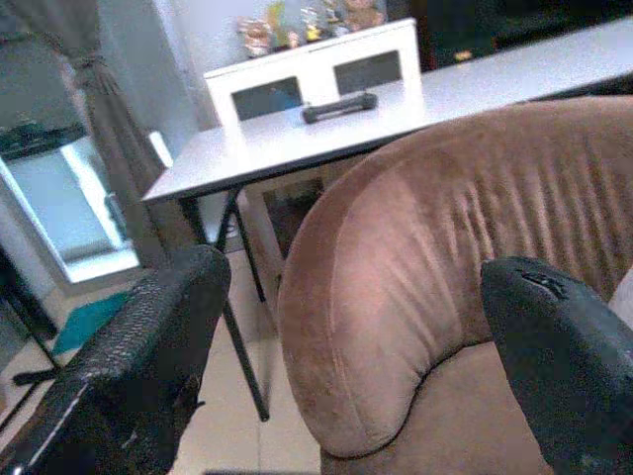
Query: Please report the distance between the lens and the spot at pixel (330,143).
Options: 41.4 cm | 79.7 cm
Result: 79.7 cm
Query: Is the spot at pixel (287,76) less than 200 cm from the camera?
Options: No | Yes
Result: Yes
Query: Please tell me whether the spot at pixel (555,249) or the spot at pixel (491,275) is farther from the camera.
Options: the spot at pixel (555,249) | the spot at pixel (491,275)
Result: the spot at pixel (555,249)
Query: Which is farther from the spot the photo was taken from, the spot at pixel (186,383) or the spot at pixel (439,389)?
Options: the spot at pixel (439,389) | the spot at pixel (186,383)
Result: the spot at pixel (439,389)
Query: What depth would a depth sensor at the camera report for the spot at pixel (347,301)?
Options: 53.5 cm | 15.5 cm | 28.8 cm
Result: 53.5 cm
